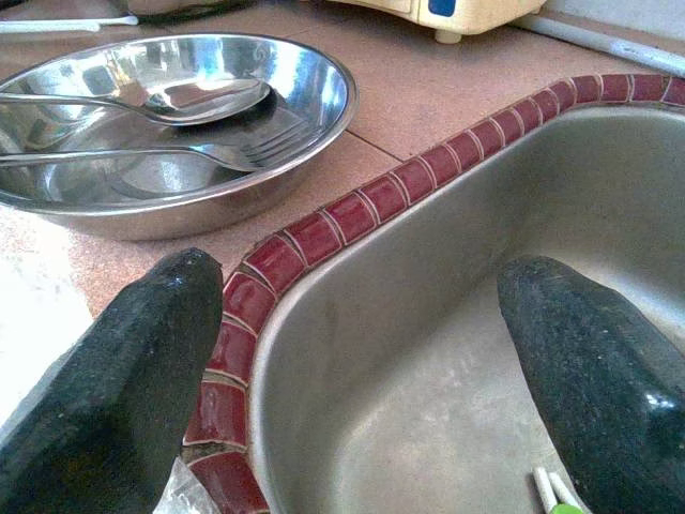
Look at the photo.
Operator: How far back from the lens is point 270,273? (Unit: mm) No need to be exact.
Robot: 155 mm
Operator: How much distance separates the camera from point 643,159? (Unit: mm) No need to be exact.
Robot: 272 mm
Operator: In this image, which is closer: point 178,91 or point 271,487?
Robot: point 271,487
